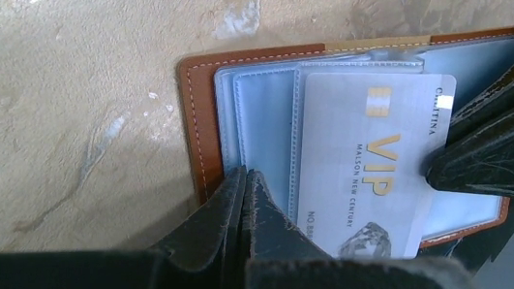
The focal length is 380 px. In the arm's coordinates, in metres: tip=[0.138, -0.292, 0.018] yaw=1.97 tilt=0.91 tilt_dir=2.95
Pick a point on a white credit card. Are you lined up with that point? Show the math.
White credit card: at (373, 127)
Where the gripper would land, going straight down: (233, 172)
Offset right in the image ≈ 0.036 m
Offset up in the image ≈ 0.021 m
Image right, in the arm's axes = (cos(yaw), sin(yaw)) = (cos(1.97), sin(1.97)) = (-0.389, 0.921)
Image up, in the arm's axes = (-sin(yaw), cos(yaw)) = (-0.921, -0.389)
Move = offset right × image right + offset up × image up = 0.036 × (-0.389, 0.921) + 0.021 × (-0.921, -0.389) = (-0.033, 0.025) m
Goal = tip + move = (0.138, -0.292) + (-0.033, 0.025) = (0.105, -0.267) m
Length of the move = √((-0.033)² + 0.025²) = 0.041 m
Lined up (within 0.02 m)? 0.041 ≥ 0.02, so no
